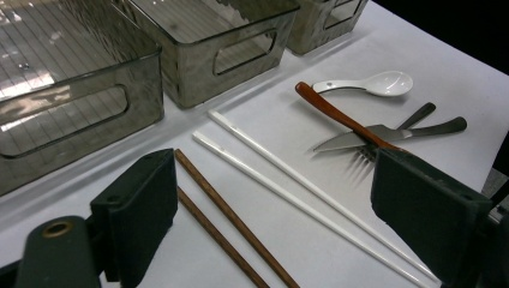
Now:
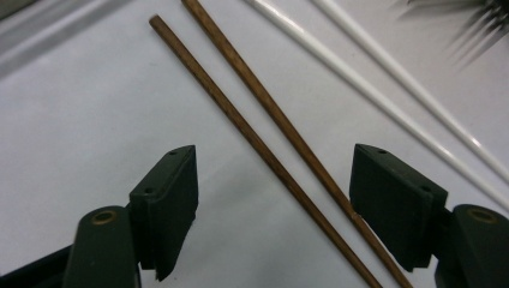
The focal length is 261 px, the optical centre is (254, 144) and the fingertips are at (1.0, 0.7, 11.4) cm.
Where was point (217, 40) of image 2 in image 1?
[197, 178]
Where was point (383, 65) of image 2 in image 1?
[306, 187]
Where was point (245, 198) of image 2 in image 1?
out of view
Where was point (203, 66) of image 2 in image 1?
[189, 196]
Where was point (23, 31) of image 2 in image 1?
[62, 178]
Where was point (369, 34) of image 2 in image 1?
[294, 169]
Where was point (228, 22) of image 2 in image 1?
[204, 166]
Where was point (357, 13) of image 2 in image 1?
[285, 157]
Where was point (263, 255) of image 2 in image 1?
out of view
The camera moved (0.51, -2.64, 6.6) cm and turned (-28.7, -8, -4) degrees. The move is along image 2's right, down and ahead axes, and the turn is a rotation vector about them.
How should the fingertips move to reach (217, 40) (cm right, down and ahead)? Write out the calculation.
In image 1: (197, 178)
Lens distortion: small
With the camera's turn undone = (197, 178) rotated by (28.7, 8, 4) degrees = (235, 40)
Shift in x = 235 - 217 = 18 px
Pixels from centre = 235 - 254 = -19 px
Depth = (focal length * move right - pixels from centre * move ahead) / shift = (261 * 0.51 - (-19) * 6.6) / 18 = (133.11 - (-125.4)) / 18 = 258.51 / 18 = 14.4 cm
Right of the camera = (x - centre x) * depth / focal length = (217 - 254) * 14.4 / 261 = -2.0 cm
Down from the camera = (y - centre y) * depth / focal length = (40 - 144) * 14.4 / 261 = -5.7 cm
From the fingertips = (right, down, depth) - fingertips = (-2.0, -5.7, 14.4) - (1.0, 0.7, 11.4) = (-3.0, -6.4, 3.0) cm
Between the fingers? no
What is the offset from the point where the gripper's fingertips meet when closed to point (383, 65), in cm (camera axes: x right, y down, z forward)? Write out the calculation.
In image 1: (306, 187)
Lens distortion: small
With the camera's turn undone = (306, 187) rotated by (28.7, 8, 4) degrees = (351, 57)
Shift in x = 351 - 383 = -32 px
Pixels from centre = 351 - 254 = 97 px
Depth = (focal length * move right - pixels from centre * move ahead) / shift = (261 * 0.51 - 97 * 6.6) / (-32) = (133.11 - 640.2) / (-32) = -507.09 / (-32) = 15.8 cm
Right of the camera = (x - centre x) * depth / focal length = (383 - 254) * 15.8 / 261 = 7.8 cm
Down from the camera = (y - centre y) * depth / focal length = (65 - 144) * 15.8 / 261 = -4.8 cm
From the fingertips = (right, down, depth) - fingertips = (7.8, -4.8, 15.8) - (1.0, 0.7, 11.4) = (6.8, -5.5, 4.4) cm
Between the fingers? no
